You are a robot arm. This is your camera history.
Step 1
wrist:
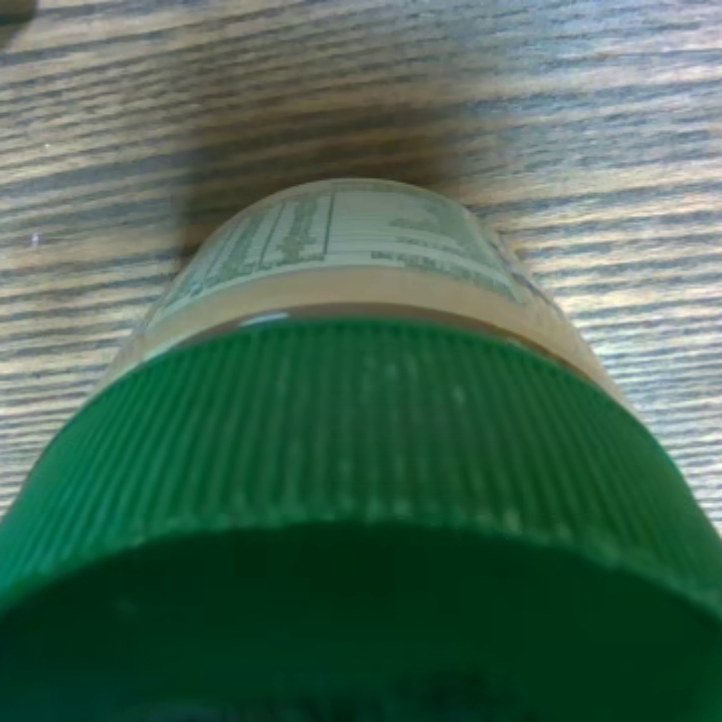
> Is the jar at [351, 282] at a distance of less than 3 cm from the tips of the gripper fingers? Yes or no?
No.
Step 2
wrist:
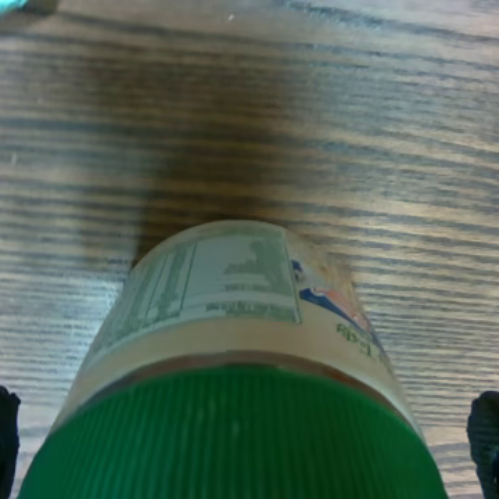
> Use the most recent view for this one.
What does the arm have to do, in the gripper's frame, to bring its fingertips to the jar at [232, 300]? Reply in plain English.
Looks like 0.4 cm to the left, 3.0 cm up and 0.4 cm back.
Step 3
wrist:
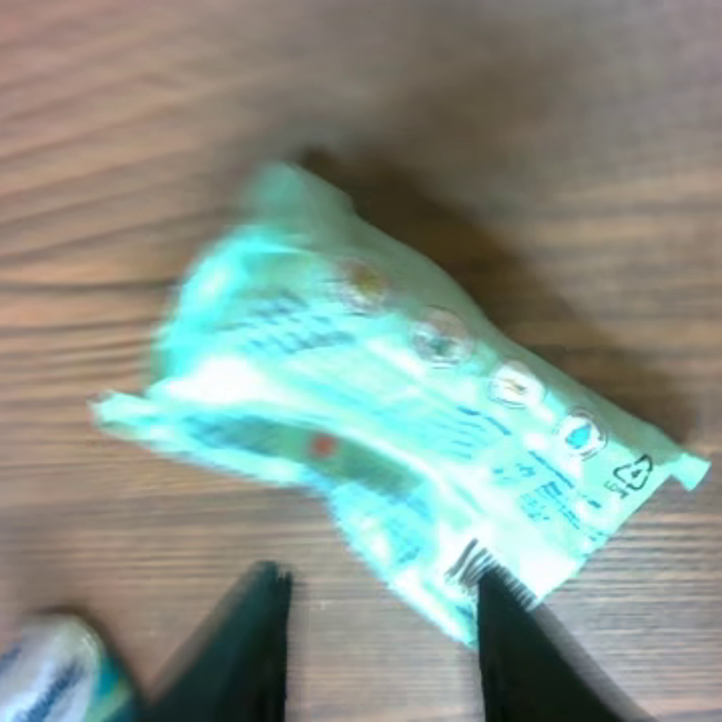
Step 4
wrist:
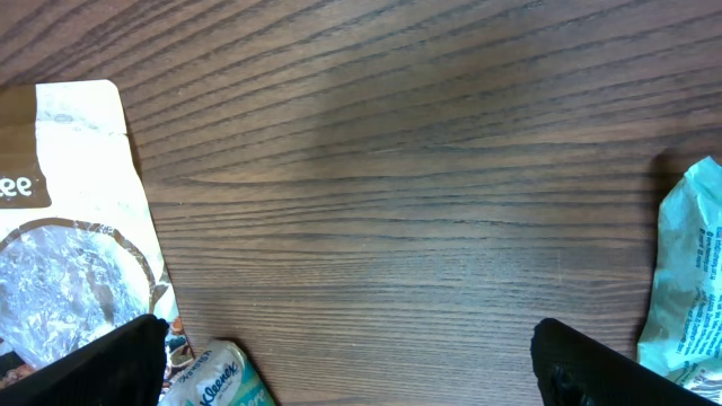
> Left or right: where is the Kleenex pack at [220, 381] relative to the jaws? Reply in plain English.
Left, judging by the image.
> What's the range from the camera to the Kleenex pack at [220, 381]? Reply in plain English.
Roughly 22.2 cm from the viewpoint.
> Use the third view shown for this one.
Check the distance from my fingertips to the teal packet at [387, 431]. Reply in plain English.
I estimate 4.7 cm.
